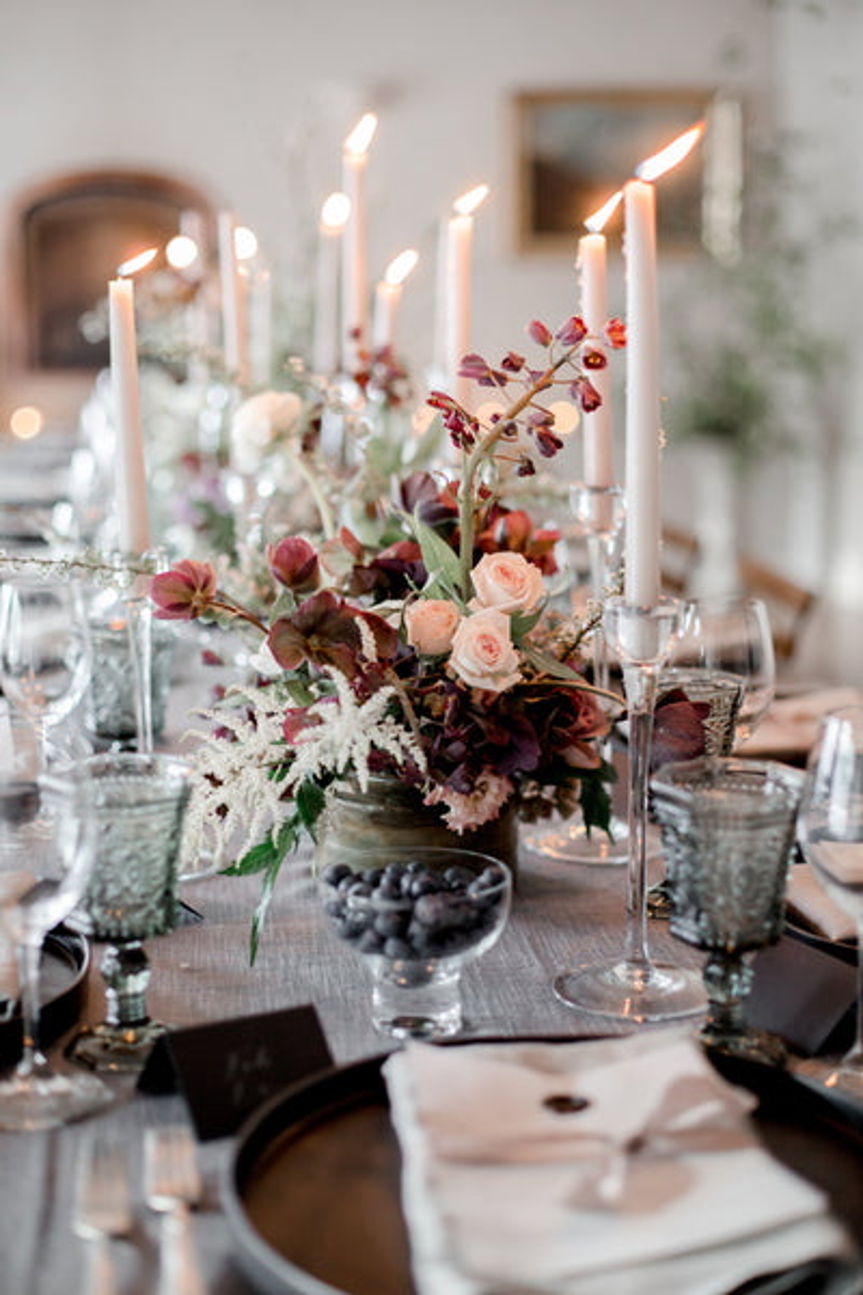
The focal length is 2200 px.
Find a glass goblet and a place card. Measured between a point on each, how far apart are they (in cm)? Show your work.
Glass goblet: pixel (130, 894), depth ≈ 116.5 cm
Place card: pixel (236, 1065), depth ≈ 113.1 cm
Offset across the image ≈ 10.2 cm
Depth offset = 116.5 - 113.1 = 3.4 cm
Total distance = √(offset across the image² + depth offset²) = √(10.2² + 3.4²) = 10.8 cm
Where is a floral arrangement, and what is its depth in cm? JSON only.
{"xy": [411, 642], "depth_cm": 133.8}
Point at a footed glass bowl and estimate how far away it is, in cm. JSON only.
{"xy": [417, 929], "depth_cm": 118.2}
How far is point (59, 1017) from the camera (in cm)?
121.3
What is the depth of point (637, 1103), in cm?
104.1
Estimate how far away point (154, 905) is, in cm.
117.2
